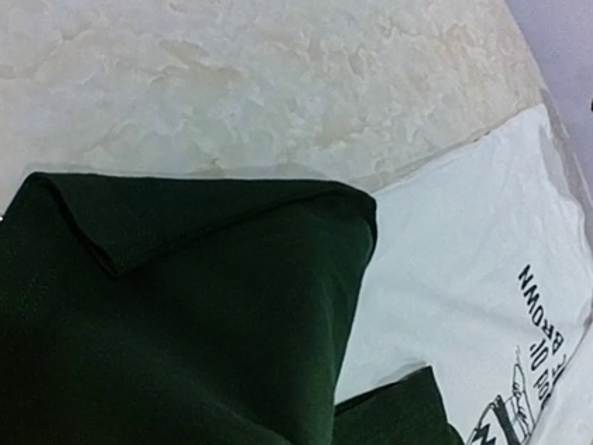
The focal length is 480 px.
As far as I can tell, the surface at column 6, row 172 is 7.1 in from the camera.
The surface at column 159, row 171 lies at roughly 8.8 in from the camera.
The surface at column 107, row 295 has a depth from the camera of 7.3 in.
The surface at column 123, row 223 is at a depth of 7.9 in.
